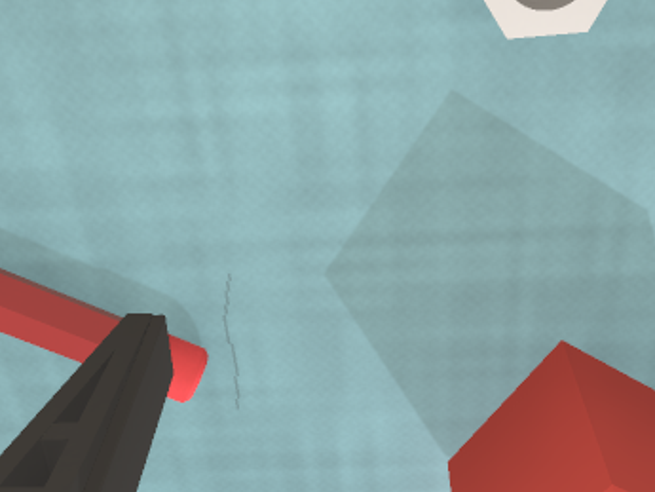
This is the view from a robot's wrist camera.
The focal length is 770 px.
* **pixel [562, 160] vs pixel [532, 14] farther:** Pixel [562, 160].
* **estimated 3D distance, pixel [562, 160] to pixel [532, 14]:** 3.0 cm.
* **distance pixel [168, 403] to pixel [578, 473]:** 8.2 cm.
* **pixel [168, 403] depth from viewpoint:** 15.8 cm.
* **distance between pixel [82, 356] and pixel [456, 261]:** 6.9 cm.
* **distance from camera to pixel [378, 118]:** 12.6 cm.
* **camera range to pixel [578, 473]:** 12.2 cm.
